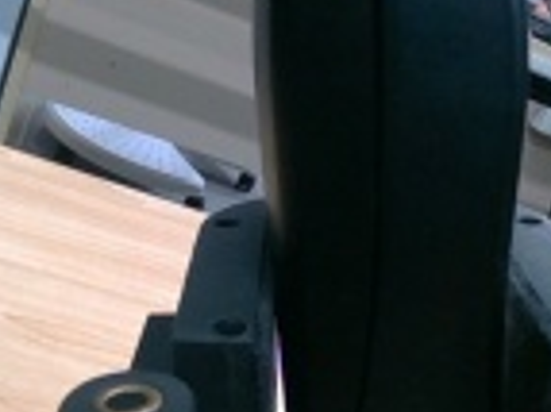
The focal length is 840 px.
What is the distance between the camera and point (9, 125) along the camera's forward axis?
4.804ft

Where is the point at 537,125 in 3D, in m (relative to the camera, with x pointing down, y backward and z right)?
(-0.151, -1.558, 0.489)

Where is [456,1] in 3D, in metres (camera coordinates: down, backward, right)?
(-0.017, -0.071, 0.015)

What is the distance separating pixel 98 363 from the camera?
353mm

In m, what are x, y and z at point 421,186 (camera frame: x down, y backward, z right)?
(-0.002, -0.074, 0.013)

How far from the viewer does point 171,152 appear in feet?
6.79

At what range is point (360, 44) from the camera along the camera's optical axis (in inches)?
2.84

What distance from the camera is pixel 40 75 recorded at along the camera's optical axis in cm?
145.9

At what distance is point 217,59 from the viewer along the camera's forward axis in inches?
58.82

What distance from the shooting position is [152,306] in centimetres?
41.4

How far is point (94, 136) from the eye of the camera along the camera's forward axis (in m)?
1.98

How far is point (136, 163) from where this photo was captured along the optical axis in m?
1.97
